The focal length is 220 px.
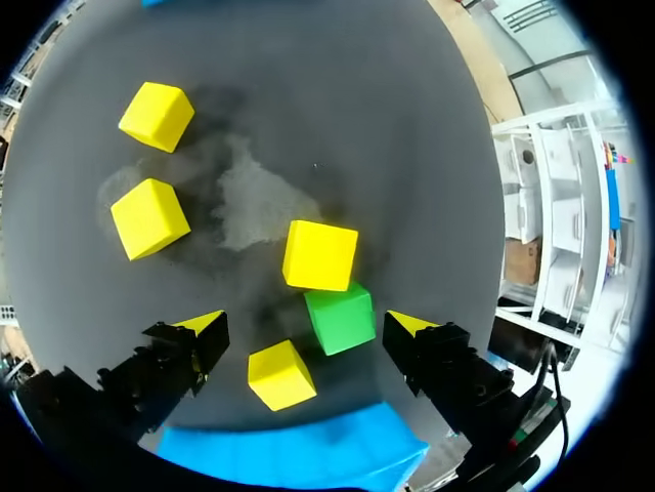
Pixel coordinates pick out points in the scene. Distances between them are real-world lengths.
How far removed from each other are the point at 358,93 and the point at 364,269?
11.5 centimetres

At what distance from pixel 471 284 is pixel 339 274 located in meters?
0.140

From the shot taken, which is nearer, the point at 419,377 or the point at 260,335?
the point at 419,377

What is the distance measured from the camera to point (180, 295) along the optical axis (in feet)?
0.356

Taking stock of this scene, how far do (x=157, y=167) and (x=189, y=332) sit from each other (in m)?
0.098

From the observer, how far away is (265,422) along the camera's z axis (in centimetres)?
12.6

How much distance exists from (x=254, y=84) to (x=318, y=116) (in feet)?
0.153

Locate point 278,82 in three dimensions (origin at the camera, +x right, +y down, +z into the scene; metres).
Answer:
(-0.022, -0.098, 0.108)

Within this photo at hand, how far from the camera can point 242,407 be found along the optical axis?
0.121 meters

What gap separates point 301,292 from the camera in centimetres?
12.2

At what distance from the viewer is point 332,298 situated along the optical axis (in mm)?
102

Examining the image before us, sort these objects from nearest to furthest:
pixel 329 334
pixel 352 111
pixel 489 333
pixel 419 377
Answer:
pixel 419 377, pixel 329 334, pixel 352 111, pixel 489 333

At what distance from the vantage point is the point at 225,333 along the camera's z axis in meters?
0.090

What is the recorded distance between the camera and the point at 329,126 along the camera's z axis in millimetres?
117

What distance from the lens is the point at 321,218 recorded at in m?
0.121

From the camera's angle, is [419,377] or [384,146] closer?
[419,377]

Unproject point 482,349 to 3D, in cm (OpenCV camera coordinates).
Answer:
(19.5, 12.7, 17.0)

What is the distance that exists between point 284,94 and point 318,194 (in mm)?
67

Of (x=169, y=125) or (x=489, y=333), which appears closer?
(x=169, y=125)

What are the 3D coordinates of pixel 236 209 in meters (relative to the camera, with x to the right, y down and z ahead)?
(-0.042, -0.016, 0.112)

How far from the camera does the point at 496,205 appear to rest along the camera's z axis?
0.151m

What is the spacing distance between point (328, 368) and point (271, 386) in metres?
0.051

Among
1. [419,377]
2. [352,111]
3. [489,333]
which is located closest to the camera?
[419,377]
